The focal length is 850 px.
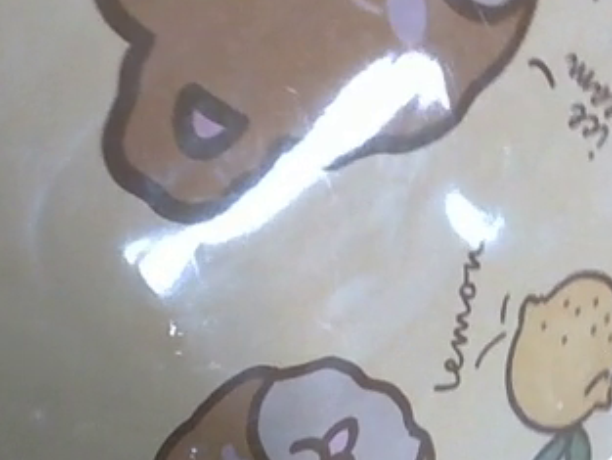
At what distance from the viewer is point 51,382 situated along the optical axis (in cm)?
9.4

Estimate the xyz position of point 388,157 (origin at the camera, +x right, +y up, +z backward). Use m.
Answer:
(0.010, 0.010, -0.114)

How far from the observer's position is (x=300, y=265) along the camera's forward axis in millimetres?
110

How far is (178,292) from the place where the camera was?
0.329ft

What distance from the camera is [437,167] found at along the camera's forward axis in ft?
0.393

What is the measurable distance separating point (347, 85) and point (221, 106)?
0.72 inches

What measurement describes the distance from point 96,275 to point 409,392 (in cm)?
5.7

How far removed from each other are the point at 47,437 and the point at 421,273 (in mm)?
57

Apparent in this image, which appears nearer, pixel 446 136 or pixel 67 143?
pixel 67 143

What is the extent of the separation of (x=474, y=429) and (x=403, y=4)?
0.072 meters

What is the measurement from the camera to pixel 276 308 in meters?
0.110

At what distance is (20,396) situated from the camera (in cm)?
9.2

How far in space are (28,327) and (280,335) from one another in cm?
3.5

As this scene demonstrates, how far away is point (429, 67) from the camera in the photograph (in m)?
0.113

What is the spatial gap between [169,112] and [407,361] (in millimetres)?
57

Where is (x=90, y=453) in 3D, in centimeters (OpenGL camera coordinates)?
(-2.6, -2.7, -10.1)

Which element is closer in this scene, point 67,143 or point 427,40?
point 67,143

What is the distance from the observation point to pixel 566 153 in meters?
0.137

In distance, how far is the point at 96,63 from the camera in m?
0.084

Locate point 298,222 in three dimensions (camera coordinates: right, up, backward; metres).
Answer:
(-0.002, 0.001, -0.108)

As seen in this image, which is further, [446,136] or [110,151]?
[446,136]
